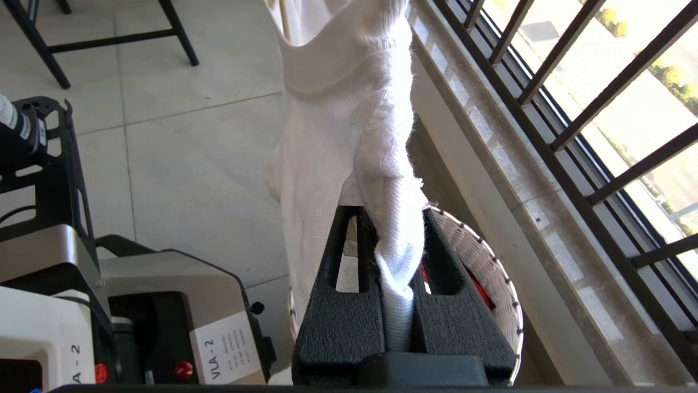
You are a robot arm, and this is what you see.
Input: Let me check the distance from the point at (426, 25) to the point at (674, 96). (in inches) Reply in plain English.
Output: A string stretched from the point at (426, 25) to the point at (674, 96) would measure 24.5 inches.
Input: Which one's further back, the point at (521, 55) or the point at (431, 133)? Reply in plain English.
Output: Of the point at (521, 55) and the point at (431, 133), the more distant from the viewpoint is the point at (431, 133).
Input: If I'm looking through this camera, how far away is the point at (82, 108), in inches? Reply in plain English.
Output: In this image, the depth of the point at (82, 108) is roughly 43.3 inches.
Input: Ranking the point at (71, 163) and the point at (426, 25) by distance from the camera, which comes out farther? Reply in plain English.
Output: In this photo, of the point at (71, 163) and the point at (426, 25), the more distant one is the point at (426, 25).
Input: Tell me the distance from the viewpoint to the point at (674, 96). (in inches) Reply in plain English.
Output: The distance between the camera and the point at (674, 96) comes out to 21.2 inches.
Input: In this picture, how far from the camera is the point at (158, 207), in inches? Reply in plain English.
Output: The distance between the lens and the point at (158, 207) is 38.0 inches.
